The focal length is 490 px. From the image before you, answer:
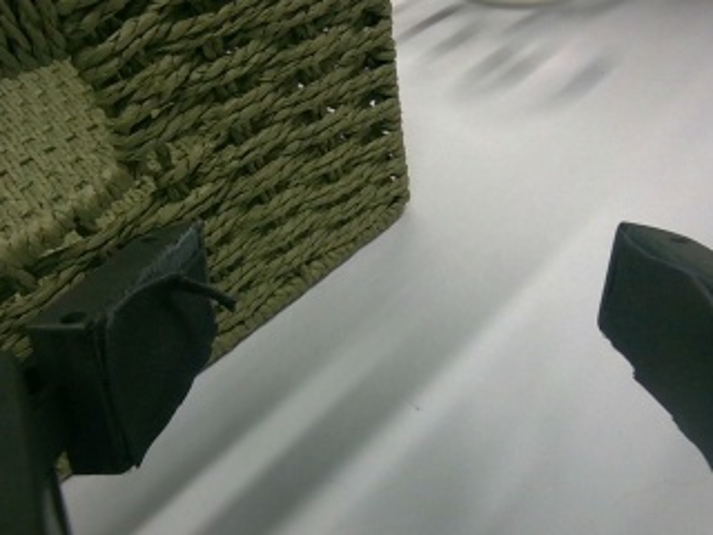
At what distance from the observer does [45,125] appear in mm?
287

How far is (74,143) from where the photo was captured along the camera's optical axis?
0.269m

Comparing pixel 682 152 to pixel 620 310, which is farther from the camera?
pixel 682 152

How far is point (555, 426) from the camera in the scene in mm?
133

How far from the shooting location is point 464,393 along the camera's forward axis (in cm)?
14.4

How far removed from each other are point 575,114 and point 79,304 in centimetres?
22.8

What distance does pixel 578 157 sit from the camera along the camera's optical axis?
0.681 feet

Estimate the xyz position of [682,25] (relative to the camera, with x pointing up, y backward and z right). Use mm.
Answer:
(141, -272, 190)

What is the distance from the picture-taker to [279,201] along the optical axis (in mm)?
153

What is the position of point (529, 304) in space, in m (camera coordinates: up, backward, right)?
(-0.012, -0.162, 0.059)

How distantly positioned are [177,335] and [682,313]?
84mm

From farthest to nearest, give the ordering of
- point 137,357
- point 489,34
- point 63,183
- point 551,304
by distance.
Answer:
point 489,34
point 63,183
point 551,304
point 137,357

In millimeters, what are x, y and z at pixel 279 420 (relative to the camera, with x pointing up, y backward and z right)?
(-46, -148, -23)

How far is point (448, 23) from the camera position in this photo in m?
0.314

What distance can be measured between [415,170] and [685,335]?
0.507ft

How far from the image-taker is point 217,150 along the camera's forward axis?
13.2 centimetres

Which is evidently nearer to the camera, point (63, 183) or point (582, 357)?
point (582, 357)

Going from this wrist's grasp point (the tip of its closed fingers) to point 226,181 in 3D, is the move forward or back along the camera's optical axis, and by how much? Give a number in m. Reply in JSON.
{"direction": "forward", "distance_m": 0.027}

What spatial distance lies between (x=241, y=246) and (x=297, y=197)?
2.4cm

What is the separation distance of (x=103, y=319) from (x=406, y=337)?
0.106 meters

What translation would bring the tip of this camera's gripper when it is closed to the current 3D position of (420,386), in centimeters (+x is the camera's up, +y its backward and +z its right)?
(-3.5, -3.7, 0.5)

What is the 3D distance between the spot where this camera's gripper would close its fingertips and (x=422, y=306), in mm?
58

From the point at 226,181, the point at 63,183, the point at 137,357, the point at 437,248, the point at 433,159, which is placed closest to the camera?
the point at 137,357

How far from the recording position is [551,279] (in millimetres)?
167

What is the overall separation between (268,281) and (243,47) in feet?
0.242

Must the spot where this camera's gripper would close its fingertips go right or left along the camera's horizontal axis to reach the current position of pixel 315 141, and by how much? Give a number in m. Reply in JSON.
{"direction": "left", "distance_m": 0.027}
